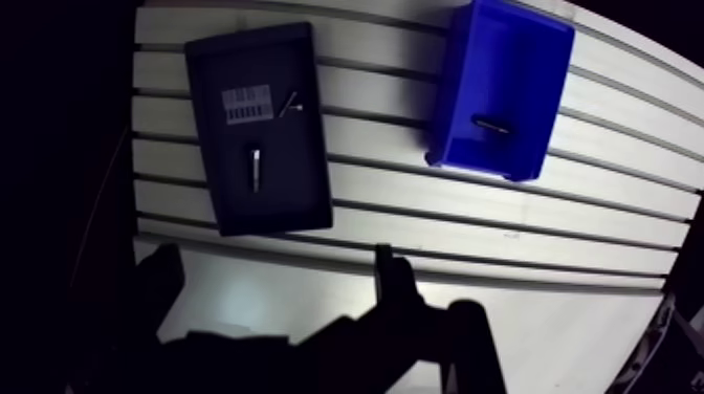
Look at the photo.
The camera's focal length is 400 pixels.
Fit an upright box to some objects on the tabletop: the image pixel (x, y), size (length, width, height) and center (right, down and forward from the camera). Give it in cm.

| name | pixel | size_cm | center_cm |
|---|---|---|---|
| black tray | [255, 93] | [20.9, 12.7, 3.4] | [-9.3, -6.2, 39.5] |

